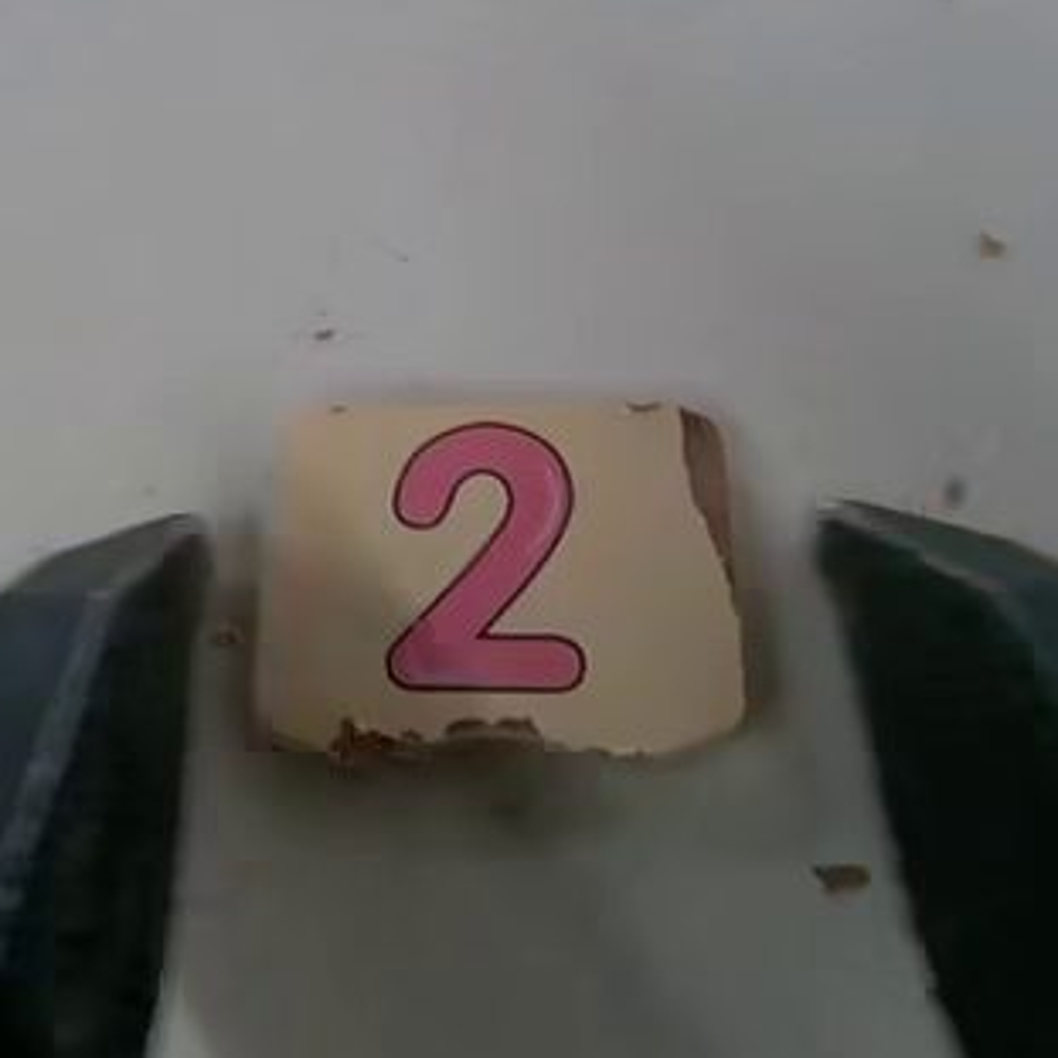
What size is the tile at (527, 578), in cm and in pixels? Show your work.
Physical span: about 3.4 cm
Endpoints: (265, 582), (728, 576)
Span in pixels = sqrt((728 - 265)^2 + (582 - 576)^2) = 463 px
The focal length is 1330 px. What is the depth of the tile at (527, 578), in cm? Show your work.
Depth = focal length * physical span / span in pixels = 1330 * 3.4 / 463 = 9.8 cm
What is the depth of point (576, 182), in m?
0.11
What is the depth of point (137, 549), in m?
0.10
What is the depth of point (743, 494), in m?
0.10
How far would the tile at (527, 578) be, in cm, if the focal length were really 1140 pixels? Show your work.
Depth = focal length * physical span / span in pixels = 1140 * 3.4 / 463 = 8.4 cm
